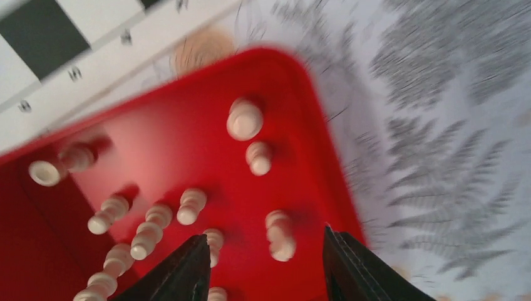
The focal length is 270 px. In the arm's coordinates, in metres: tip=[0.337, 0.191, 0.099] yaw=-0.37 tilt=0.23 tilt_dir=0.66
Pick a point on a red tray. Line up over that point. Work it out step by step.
Red tray: pixel (168, 150)
Going straight down, the gripper lands at: (257, 172)
Gap right in the image ≈ -0.057 m
Gap up in the image ≈ 0.017 m
Image right, in the arm's axes = (cos(yaw), sin(yaw)) = (cos(-0.37), sin(-0.37)) = (0.932, -0.362)
Image up, in the arm's axes = (-sin(yaw), cos(yaw)) = (0.362, 0.932)
Move = gap right × image right + gap up × image up = -0.057 × (0.932, -0.362) + 0.017 × (0.362, 0.932) = (-0.047, 0.036) m
New position = tip + move = (0.337, 0.191) + (-0.047, 0.036) = (0.290, 0.227) m
Distance to move = √((-0.047)² + 0.036²) = 0.059 m
Already lined up (within 0.02 m)? 0.059 ≥ 0.02, so no
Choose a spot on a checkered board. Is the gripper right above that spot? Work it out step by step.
Checkered board: pixel (76, 43)
Going straight down, the gripper lands at: (257, 172)
Gap right in the image ≈ -0.102 m
Gap up in the image ≈ 0.081 m
Image right, in the arm's axes = (cos(yaw), sin(yaw)) = (cos(-0.37), sin(-0.37)) = (0.932, -0.362)
Image up, in the arm's axes = (-sin(yaw), cos(yaw)) = (0.362, 0.932)
Move = gap right × image right + gap up × image up = -0.102 × (0.932, -0.362) + 0.081 × (0.362, 0.932) = (-0.066, 0.112) m
New position = tip + move = (0.337, 0.191) + (-0.066, 0.112) = (0.271, 0.303) m
Distance to move = √((-0.066)² + 0.112²) = 0.130 m
Lined up (within 0.02 m)? 0.130 ≥ 0.02, so no
